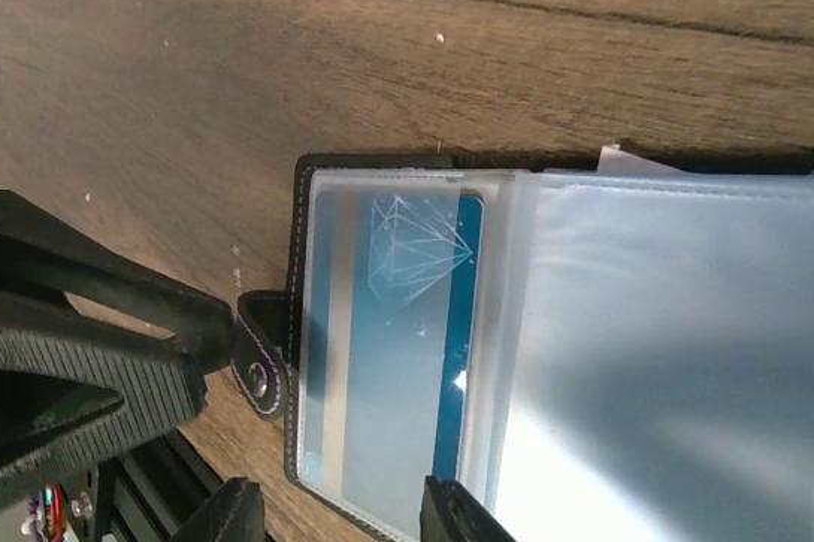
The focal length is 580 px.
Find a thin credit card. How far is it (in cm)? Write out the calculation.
Location: (390, 257)
Opposite edges: (368, 516), (398, 195)
Apparent size = √((398 - 368)² + (516 - 195)²) = 322 px
Physical size ≈ 8.6 cm
Depth = focal length · physical size / apparent size = 580 · 8.6 / 322 = 15.5 cm
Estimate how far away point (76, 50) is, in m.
0.297
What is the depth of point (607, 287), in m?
0.104
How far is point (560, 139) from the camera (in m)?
0.118
